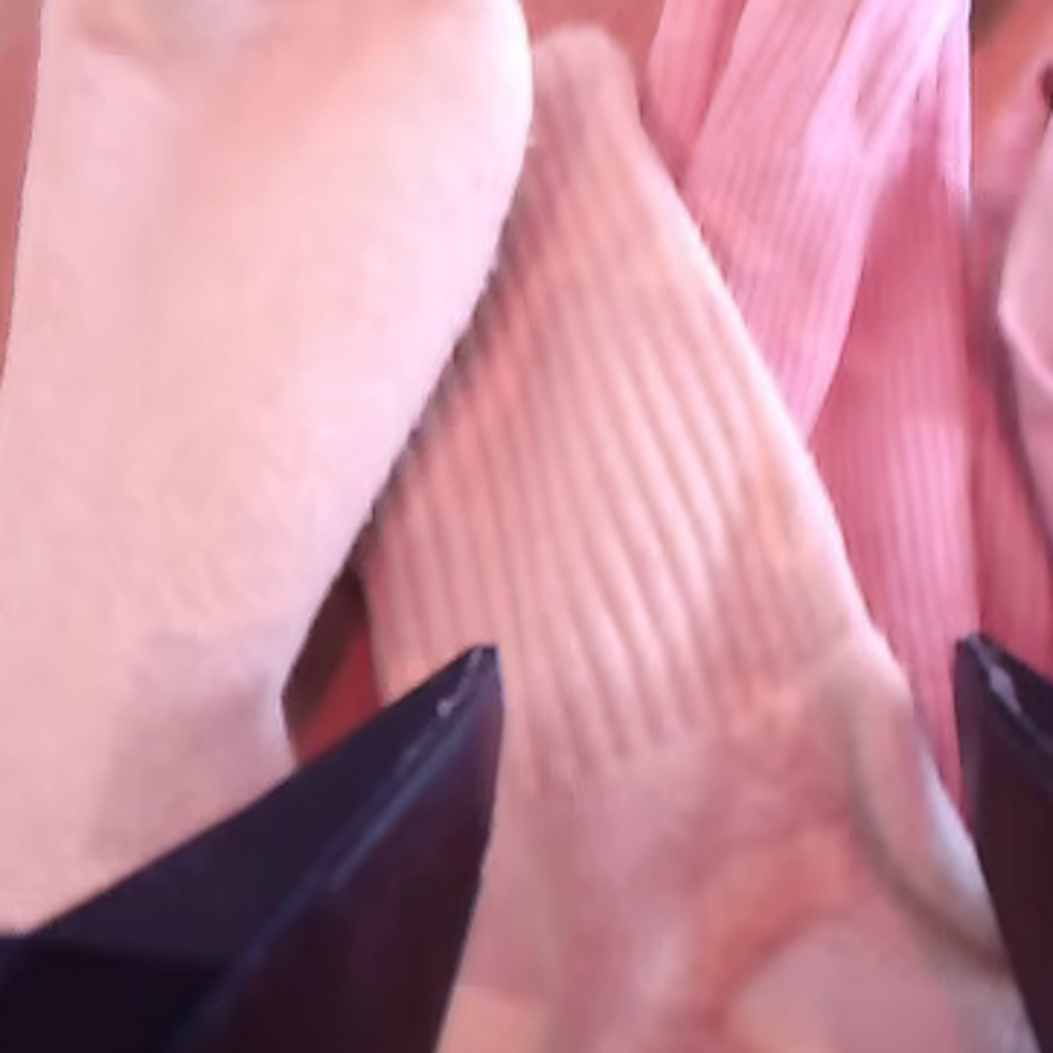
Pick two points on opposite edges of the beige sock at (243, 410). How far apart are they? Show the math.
Real span ≈ 4.6 cm
Edges: (7, 370), (406, 438)
Span in the image = √((406 - 7)² + (438 - 370)²) = 405 px
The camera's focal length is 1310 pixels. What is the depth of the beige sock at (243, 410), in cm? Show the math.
Distance from the camera = focal length · real span / span in the image = 1310 · 4.6 / 405 = 14.9 cm
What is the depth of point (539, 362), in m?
0.15
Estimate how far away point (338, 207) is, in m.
0.14
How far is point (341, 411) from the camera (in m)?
0.14
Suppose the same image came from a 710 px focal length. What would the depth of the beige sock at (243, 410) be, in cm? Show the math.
Distance from the camera = focal length · real span / span in the image = 710 · 4.6 / 405 = 8.1 cm
